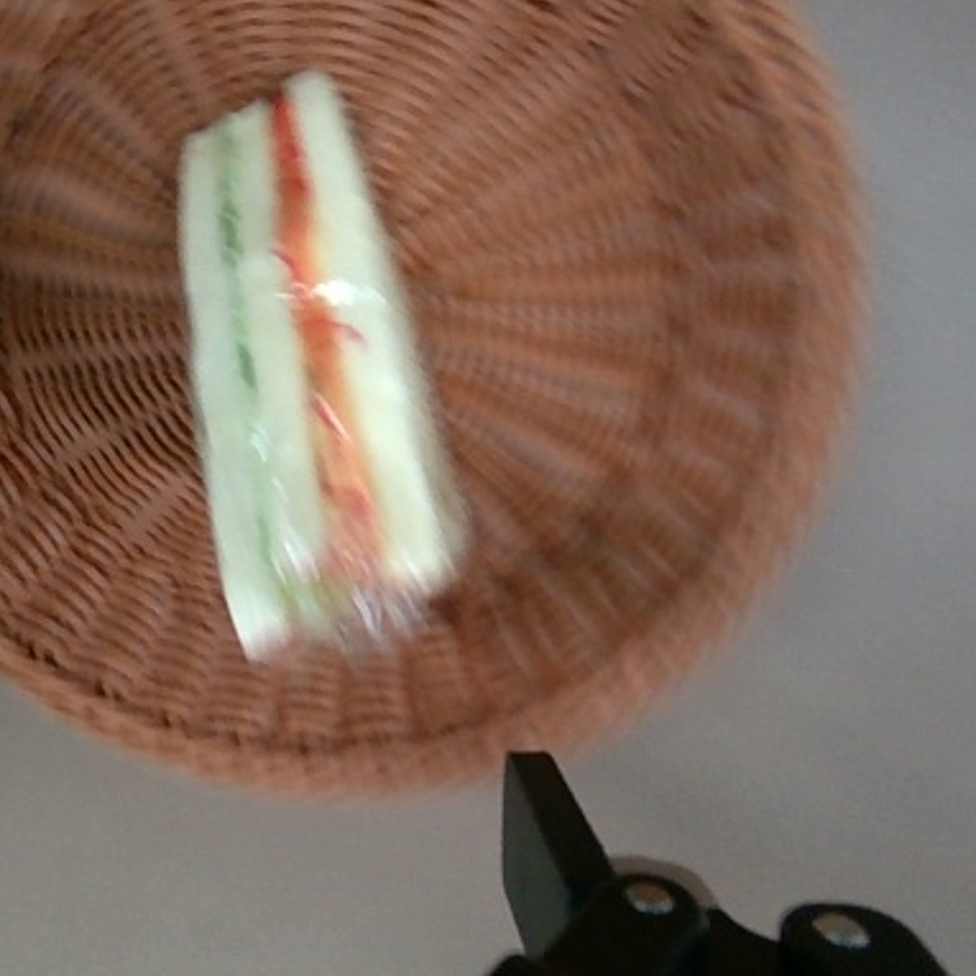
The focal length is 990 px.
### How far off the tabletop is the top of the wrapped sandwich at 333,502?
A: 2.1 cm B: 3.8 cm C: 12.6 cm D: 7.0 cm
C

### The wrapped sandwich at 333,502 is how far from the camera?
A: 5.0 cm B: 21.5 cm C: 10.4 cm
B

